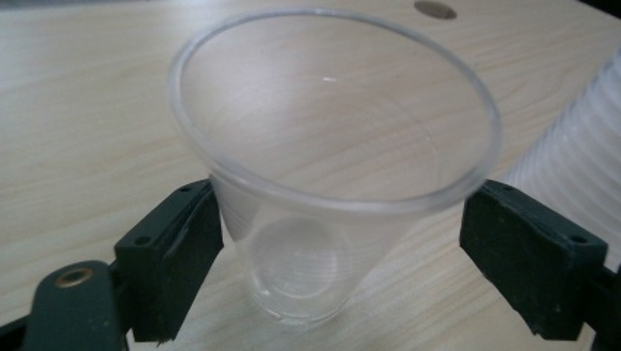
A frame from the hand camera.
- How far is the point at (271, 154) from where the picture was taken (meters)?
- 0.179 meters
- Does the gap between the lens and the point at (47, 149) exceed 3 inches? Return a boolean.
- true
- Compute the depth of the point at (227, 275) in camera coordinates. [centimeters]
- 13.3 centimeters
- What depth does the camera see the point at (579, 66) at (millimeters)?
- 307 millimeters
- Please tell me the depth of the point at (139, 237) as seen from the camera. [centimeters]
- 6.5 centimeters
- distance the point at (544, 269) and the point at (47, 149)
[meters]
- 0.210 meters
